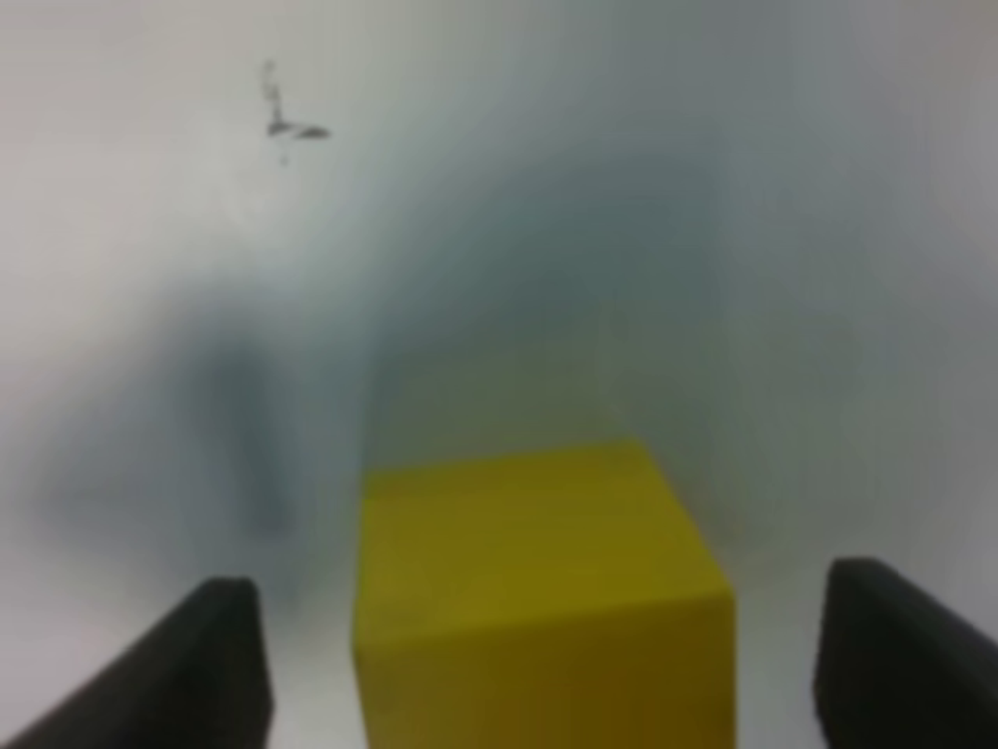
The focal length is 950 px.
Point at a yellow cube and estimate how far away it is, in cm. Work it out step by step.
Position in the image: (546, 601)
Opposite edges: (357, 596), (732, 596)
Span in pixels = 732 - 357 = 375 px
Actual span ≈ 4.1 cm
Distance from the camera = focal length * actual span / span in pixels = 950 * 4.1 / 375 = 10.4 cm
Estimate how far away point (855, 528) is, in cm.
14.5
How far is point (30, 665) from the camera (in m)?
0.134
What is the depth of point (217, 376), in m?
0.124
